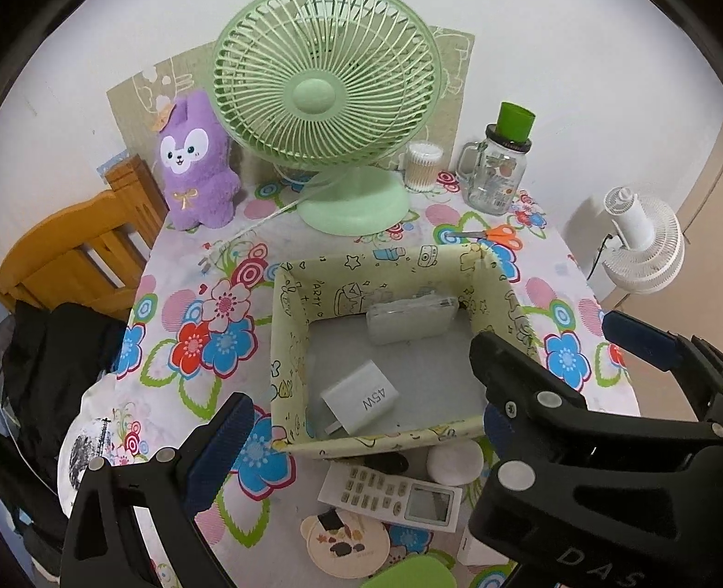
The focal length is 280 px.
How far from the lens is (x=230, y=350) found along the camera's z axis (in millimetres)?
289

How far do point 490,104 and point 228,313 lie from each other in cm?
53.7

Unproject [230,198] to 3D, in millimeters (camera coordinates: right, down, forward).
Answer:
(-205, -152, 393)

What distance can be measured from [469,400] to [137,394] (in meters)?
0.384

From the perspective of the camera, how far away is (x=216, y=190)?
1.192 feet

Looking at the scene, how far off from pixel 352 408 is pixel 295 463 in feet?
0.269

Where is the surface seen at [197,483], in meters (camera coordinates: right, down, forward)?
(-0.050, 0.055, 0.060)

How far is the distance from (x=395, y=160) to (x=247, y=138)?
299 millimetres

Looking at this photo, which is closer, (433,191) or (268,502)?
(268,502)

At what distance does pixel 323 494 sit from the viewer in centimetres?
18.7

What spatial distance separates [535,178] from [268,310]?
0.624 m

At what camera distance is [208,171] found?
0.341 m

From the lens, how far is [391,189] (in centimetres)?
41.9

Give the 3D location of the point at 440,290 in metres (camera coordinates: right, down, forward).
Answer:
(0.079, -0.004, 0.277)

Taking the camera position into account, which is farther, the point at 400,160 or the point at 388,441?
the point at 400,160

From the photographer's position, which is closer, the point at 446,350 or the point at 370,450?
the point at 370,450

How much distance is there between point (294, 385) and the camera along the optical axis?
19.6cm

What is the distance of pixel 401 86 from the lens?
18.8 centimetres

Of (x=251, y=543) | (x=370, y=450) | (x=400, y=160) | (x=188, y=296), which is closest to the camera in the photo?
(x=370, y=450)

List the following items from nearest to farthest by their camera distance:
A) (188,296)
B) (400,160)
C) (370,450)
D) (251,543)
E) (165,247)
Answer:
1. (370,450)
2. (251,543)
3. (188,296)
4. (165,247)
5. (400,160)

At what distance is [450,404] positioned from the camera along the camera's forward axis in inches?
9.81

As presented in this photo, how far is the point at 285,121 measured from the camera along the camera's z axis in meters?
0.212

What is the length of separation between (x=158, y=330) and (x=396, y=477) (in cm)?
33.4
